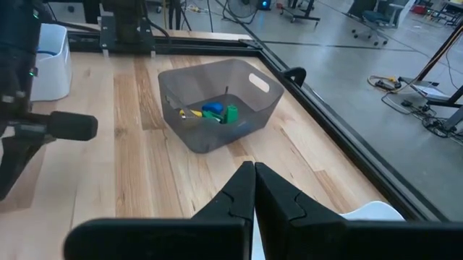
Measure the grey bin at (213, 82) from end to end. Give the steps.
Actual size ≈ 21.7 cm
Edges: (163, 116), (282, 94)
Apparent size = √((282 − 163)² + (116 − 94)²) = 121 px
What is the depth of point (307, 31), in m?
4.306
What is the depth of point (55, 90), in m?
0.395
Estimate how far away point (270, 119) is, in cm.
49.2
